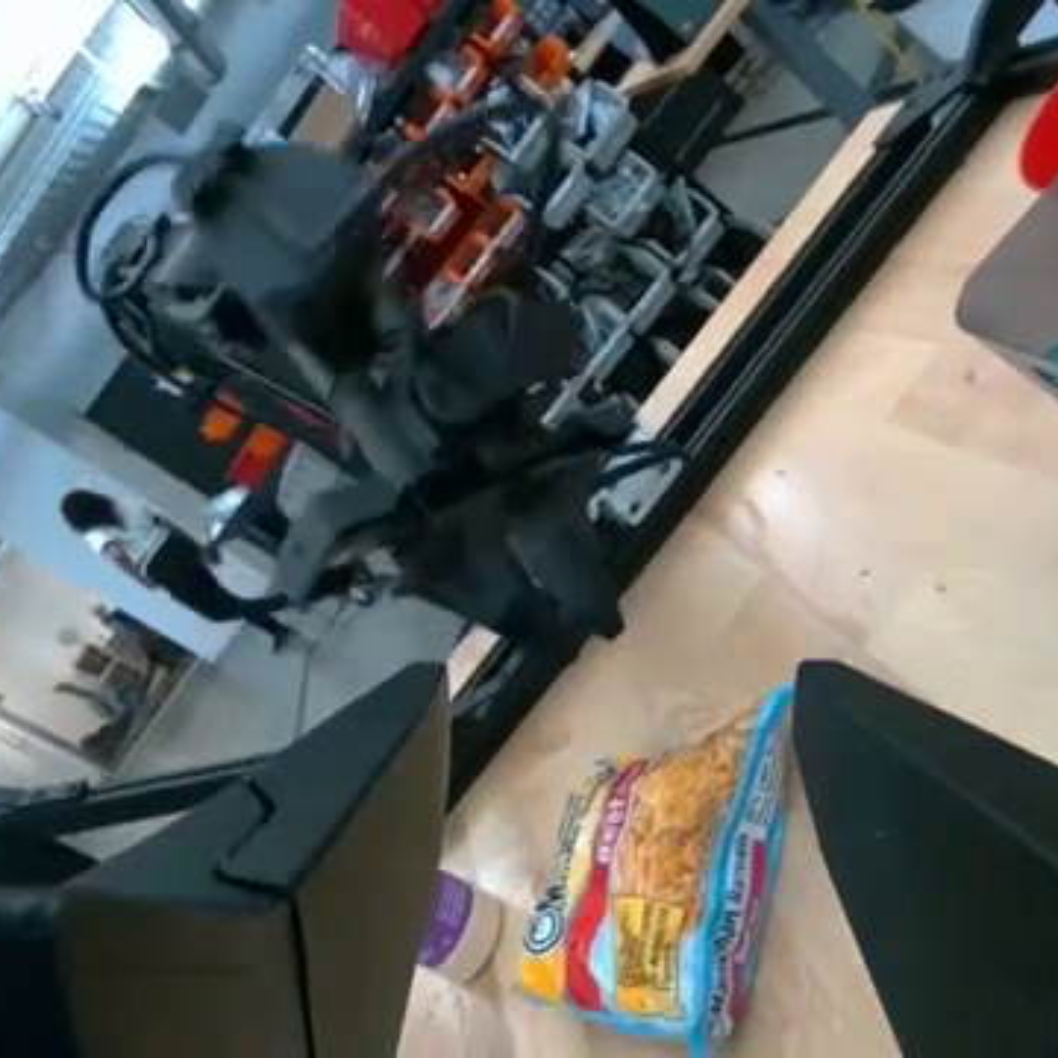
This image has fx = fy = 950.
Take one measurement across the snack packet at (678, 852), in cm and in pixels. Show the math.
Physical size: about 8.8 cm
Opposite edges: (563, 825), (775, 876)
Size in pixels = sqrt((775 - 563)^2 + (876 - 825)^2) = 218 px
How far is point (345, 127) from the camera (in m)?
2.116
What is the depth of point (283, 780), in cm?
7.4
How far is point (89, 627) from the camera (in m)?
5.081
